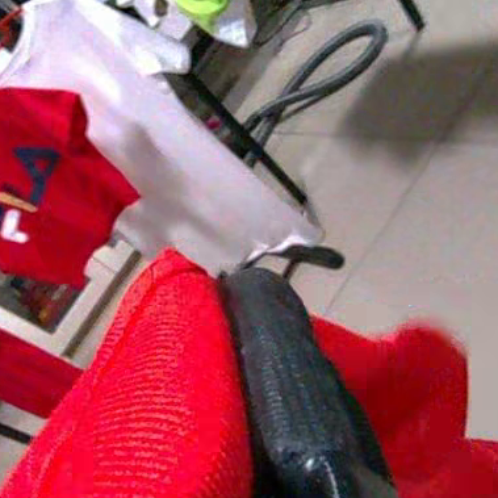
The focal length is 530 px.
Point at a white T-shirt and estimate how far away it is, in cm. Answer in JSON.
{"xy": [205, 206], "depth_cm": 108.4}
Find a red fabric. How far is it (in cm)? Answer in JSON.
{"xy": [132, 480], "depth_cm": 5.6}
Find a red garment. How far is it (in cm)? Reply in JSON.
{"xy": [26, 197], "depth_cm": 92.6}
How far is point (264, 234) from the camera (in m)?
1.12
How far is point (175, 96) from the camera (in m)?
0.92
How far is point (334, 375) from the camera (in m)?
0.06
